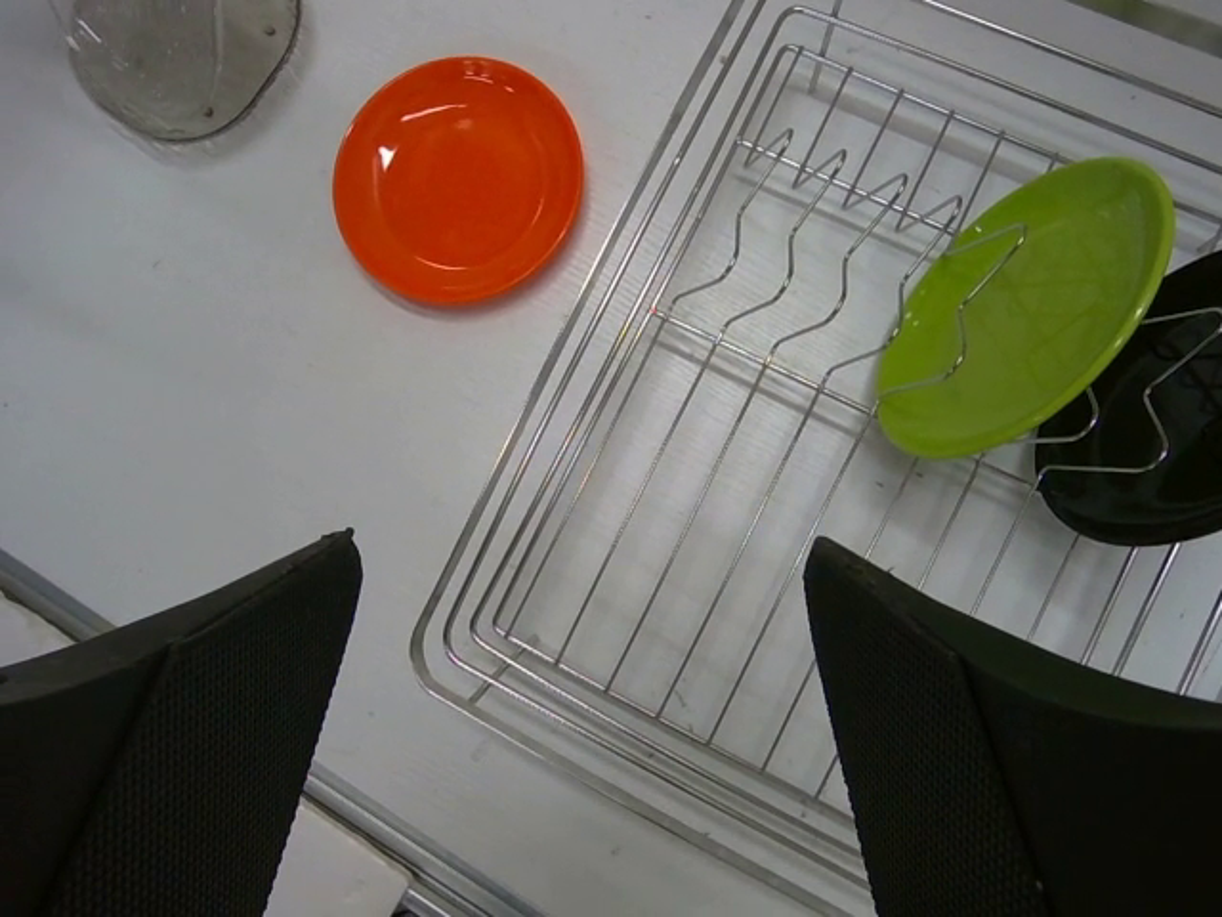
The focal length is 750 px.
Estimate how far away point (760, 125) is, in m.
0.437
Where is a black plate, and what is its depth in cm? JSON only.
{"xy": [1169, 505], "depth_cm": 30.3}
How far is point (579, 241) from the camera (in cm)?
44.3
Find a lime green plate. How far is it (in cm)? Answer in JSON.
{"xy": [1079, 239], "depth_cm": 31.8}
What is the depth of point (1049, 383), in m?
0.293
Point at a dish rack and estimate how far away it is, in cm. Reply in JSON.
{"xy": [613, 619], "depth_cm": 42.1}
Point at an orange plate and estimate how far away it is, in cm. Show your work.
Position in the image: (455, 191)
Opposite edges: (368, 270), (547, 91)
Apparent size = √((547 - 368)² + (270 - 91)²) = 253 px
True size ≈ 15.0 cm
Depth = focal length × true size / apparent size = 750 × 15.0 / 253 = 44.5 cm
